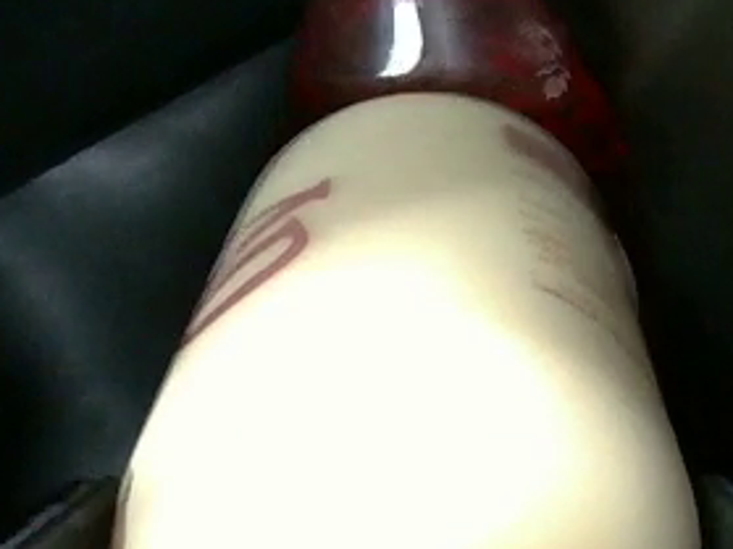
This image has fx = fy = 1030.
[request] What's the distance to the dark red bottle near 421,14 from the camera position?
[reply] Its depth is about 0.204 m.
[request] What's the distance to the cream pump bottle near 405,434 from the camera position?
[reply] Its depth is about 0.114 m.
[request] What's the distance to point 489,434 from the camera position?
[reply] Its depth is about 0.113 m.
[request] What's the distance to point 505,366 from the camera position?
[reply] Its depth is about 0.118 m.
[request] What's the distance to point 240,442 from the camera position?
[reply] Its depth is about 0.118 m.
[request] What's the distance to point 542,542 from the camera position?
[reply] Its depth is about 0.110 m.
